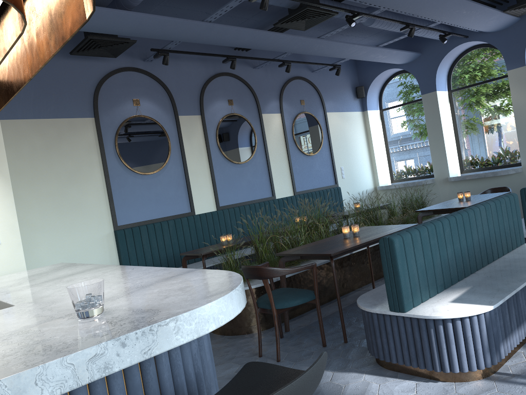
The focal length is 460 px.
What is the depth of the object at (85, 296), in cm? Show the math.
Endpoints: (85, 280), (85, 318)
Physical size ≈ 11.7 cm
Size in the image = 318 − 280 = 38 px
Distance = focal length × physical size / size in the image = 460 × 11.7 / 38 = 141.6 cm
